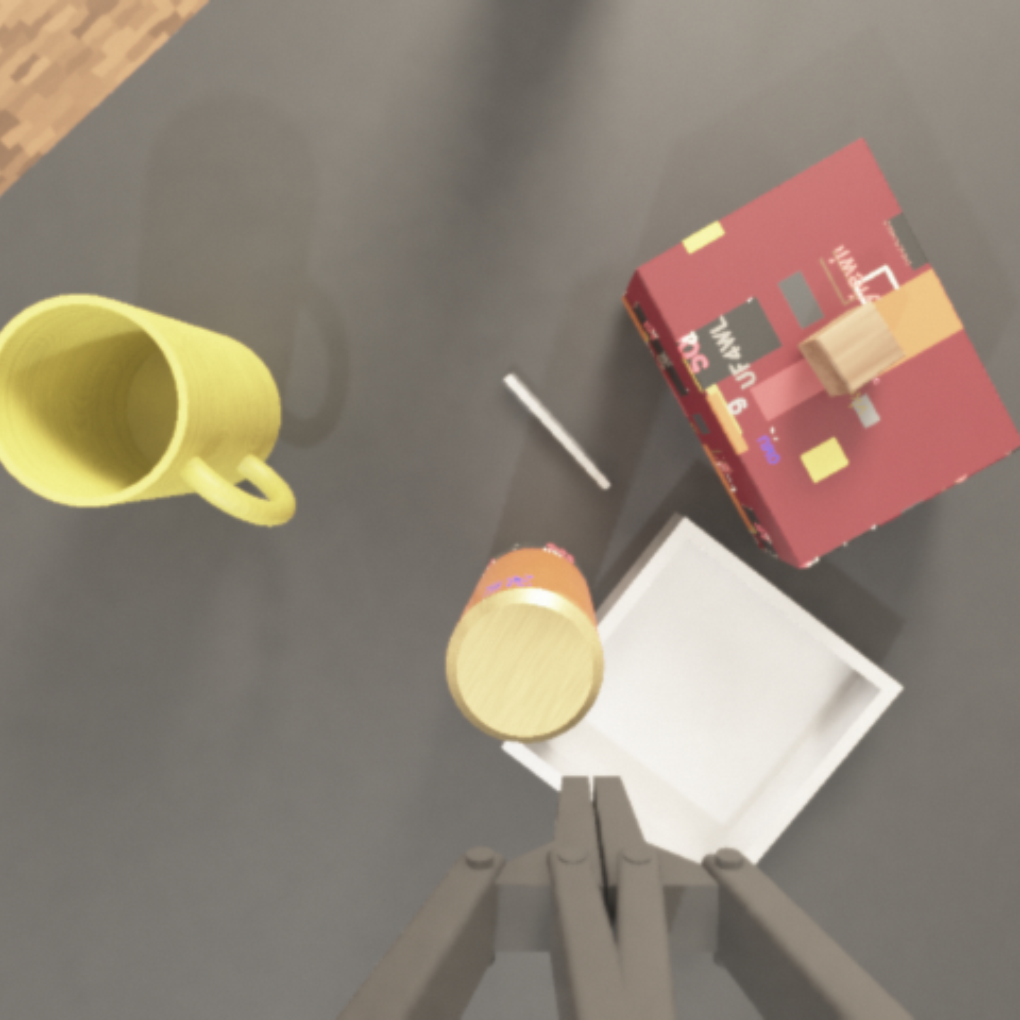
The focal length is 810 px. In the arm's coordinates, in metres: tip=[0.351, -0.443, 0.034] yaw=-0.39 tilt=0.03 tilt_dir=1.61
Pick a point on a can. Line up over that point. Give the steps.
Can: at (528, 647)
Going straight down, the gripper lands at: (577, 672)
Offset right in the picture ~ -0.016 m
Offset up in the picture ~ 0.008 m
Picture right, in the arm's axes = (cos(yaw), sin(yaw)) = (cos(-0.39), sin(-0.39)) = (0.925, -0.380)
Picture up, in the arm's axes = (-sin(yaw), cos(yaw)) = (0.380, 0.925)
Move = offset right * picture right + offset up * picture up = -0.016 * (0.925, -0.380) + 0.008 * (0.380, 0.925) = (-0.012, 0.013) m
Goal = tip + move = (0.351, -0.443) + (-0.012, 0.013) = (0.339, -0.430) m
Distance to move = sqrt((-0.012)**2 + 0.013**2) = 0.018 m
Already lined up (within 0.02 m)? 0.018 < 0.02, so yes
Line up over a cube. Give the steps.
Cube: at (853, 349)
Going straight down, the gripper lands at: (577, 672)
Offset right in the picture ~ 0.102 m
Offset up in the picture ~ 0.110 m
Picture right, in the arm's axes = (cos(yaw), sin(yaw)) = (cos(-0.39), sin(-0.39)) = (0.925, -0.380)
Picture up, in the arm's axes = (-sin(yaw), cos(yaw)) = (0.380, 0.925)
Move = offset right * picture right + offset up * picture up = 0.102 * (0.925, -0.380) + 0.110 * (0.380, 0.925) = (0.136, 0.063) m
Goal = tip + move = (0.351, -0.443) + (0.136, 0.063) = (0.487, -0.380) m
Distance to move = sqrt(0.136**2 + 0.063**2) = 0.150 m
Already lined up (within 0.02 m)? 0.150 >= 0.02, so no
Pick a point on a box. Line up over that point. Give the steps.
Box: at (770, 396)
Going straight down, the gripper lands at: (577, 672)
Offset right in the picture ~ 0.078 m
Offset up in the picture ~ 0.094 m
Picture right, in the arm's axes = (cos(yaw), sin(yaw)) = (cos(-0.39), sin(-0.39)) = (0.925, -0.380)
Picture up, in the arm's axes = (-sin(yaw), cos(yaw)) = (0.380, 0.925)
Move = offset right * picture right + offset up * picture up = 0.078 * (0.925, -0.380) + 0.094 * (0.380, 0.925) = (0.108, 0.057) m
Goal = tip + move = (0.351, -0.443) + (0.108, 0.057) = (0.459, -0.386) m
Distance to move = sqrt(0.108**2 + 0.057**2) = 0.122 m
Already lined up (within 0.02 m)? 0.122 >= 0.02, so no
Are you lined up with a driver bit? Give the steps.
Driver bit: at (557, 432)
Going straight down, the gripper lands at: (577, 672)
Offset right in the picture ~ -0.006 m
Offset up in the picture ~ 0.081 m
Picture right, in the arm's axes = (cos(yaw), sin(yaw)) = (cos(-0.39), sin(-0.39)) = (0.925, -0.380)
Picture up, in the arm's axes = (-sin(yaw), cos(yaw)) = (0.380, 0.925)
Move = offset right * picture right + offset up * picture up = -0.006 * (0.925, -0.380) + 0.081 * (0.380, 0.925) = (0.025, 0.077) m
Goal = tip + move = (0.351, -0.443) + (0.025, 0.077) = (0.376, -0.366) m
Distance to move = sqrt(0.025**2 + 0.077**2) = 0.081 m
Lined up (within 0.02 m)? 0.081 >= 0.02, so no
